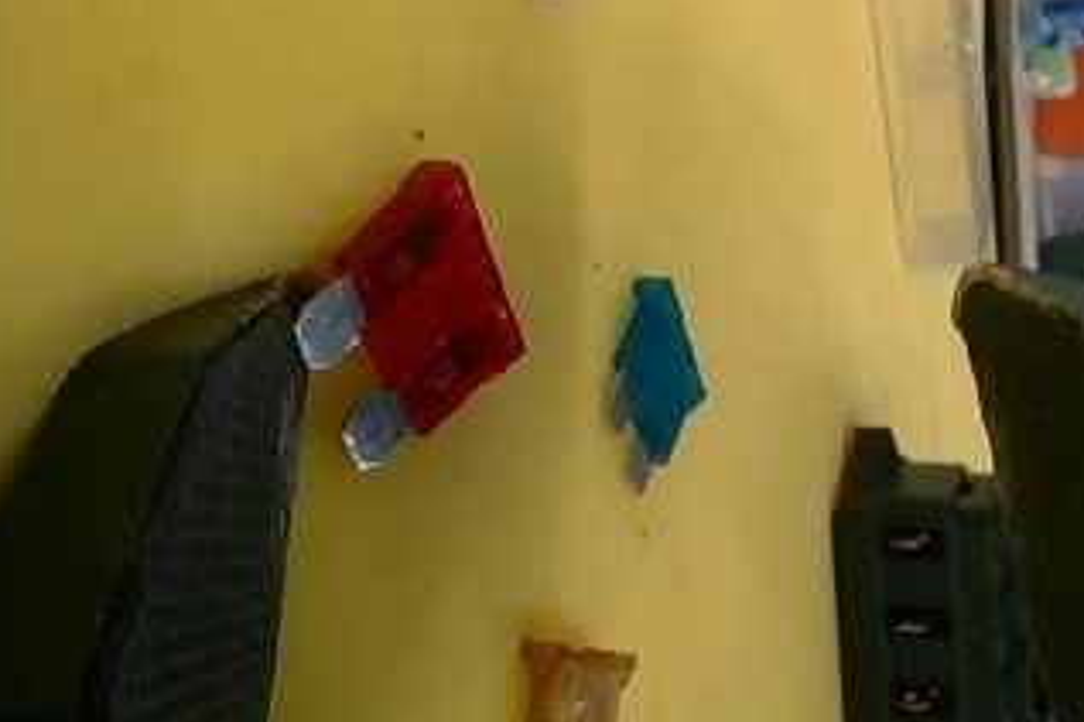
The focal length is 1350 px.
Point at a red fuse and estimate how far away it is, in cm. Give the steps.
Pixel: (429, 299)
Opposite edges: (367, 227), (452, 410)
Apparent span = sqrt((452 - 367)**2 + (410 - 227)**2) = 202 px
Real span ~ 1.6 cm
Distance = focal length * real span / apparent span = 1350 * 1.6 / 202 = 10.7 cm
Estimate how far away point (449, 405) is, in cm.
10.6
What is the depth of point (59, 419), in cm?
7.1
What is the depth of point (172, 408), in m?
0.067
